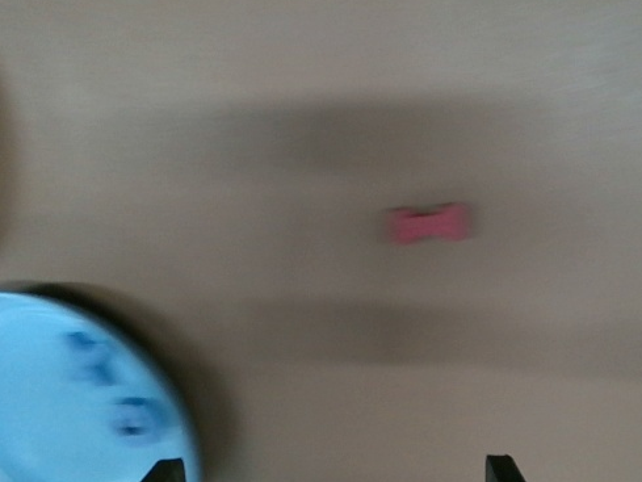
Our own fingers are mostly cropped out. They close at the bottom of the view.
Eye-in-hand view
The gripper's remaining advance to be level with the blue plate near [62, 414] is 16 centimetres.
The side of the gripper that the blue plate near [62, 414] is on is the left.
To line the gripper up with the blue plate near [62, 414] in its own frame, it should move 19 centimetres left and 5 centimetres down.
